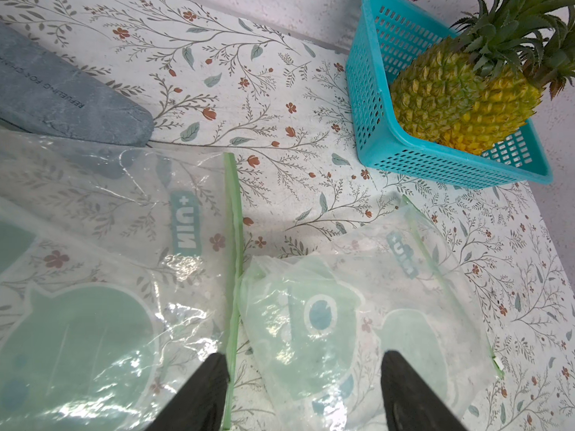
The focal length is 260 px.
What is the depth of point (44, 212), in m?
0.217
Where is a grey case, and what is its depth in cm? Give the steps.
Pixel: (39, 90)
Endpoints: (20, 129), (62, 59)
Size in pixels = sqrt((62 - 20)^2 + (129 - 59)^2) = 82 px
True size ≈ 7.3 cm
Depth = focal length * true size / size in pixels = 260 * 7.3 / 82 = 23.1 cm
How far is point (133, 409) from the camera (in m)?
0.197
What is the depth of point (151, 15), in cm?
32.3
